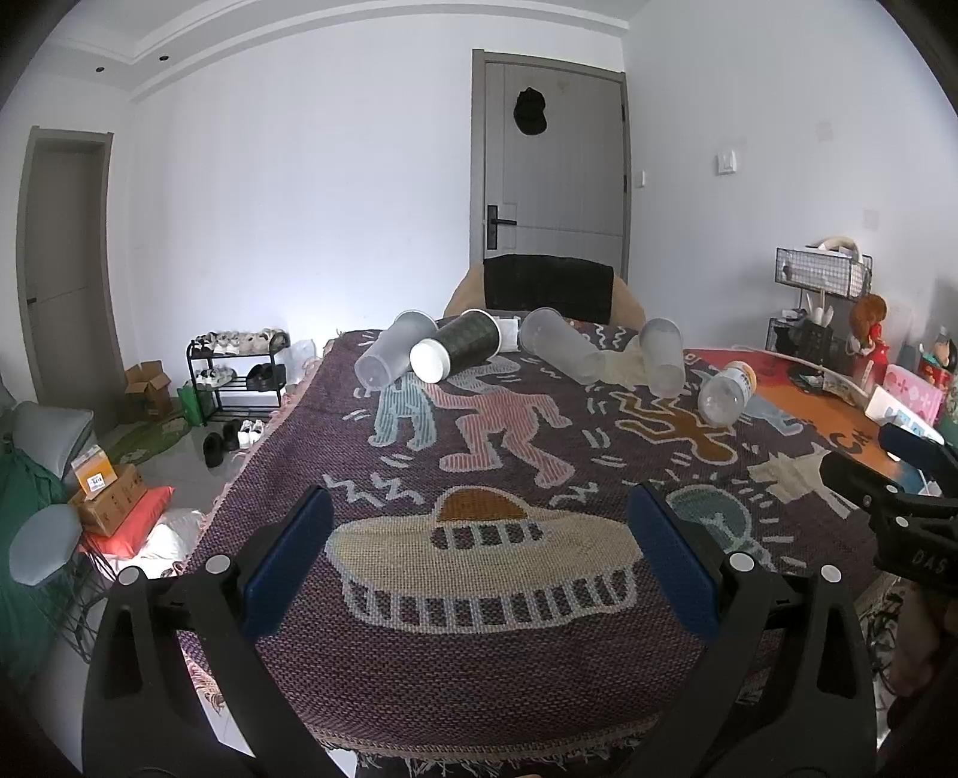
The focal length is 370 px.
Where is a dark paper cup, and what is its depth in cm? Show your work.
Location: (458, 352)
Endpoints: (442, 326), (468, 367)
Span in pixels = sqrt((468 - 442)**2 + (367 - 326)**2) = 49 px
Real span ~ 7.1 cm
Distance = focal length * real span / span in pixels = 370 * 7.1 / 49 = 53.6 cm
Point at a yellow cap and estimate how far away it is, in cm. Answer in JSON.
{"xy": [748, 373], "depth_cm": 41.4}
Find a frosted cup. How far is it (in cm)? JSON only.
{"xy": [393, 355], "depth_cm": 49.7}
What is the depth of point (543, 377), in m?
0.555
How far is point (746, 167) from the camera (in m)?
0.867
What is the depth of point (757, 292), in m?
0.953
